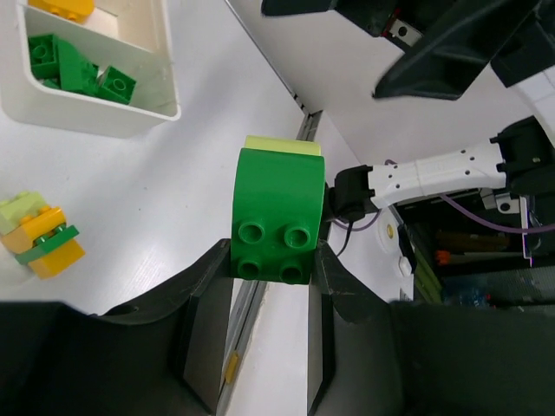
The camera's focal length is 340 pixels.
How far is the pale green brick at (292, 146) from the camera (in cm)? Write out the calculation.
Actual span ~ 3.1 cm
Endpoints: (245, 141), (320, 149)
Span in pixels = sqrt((320 - 245)**2 + (149 - 141)**2) = 75 px
Depth = focal length * actual span / span in pixels = 340 * 3.1 / 75 = 14.1 cm
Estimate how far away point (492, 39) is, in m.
0.184
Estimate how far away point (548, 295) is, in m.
3.778
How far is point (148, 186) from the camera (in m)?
0.421
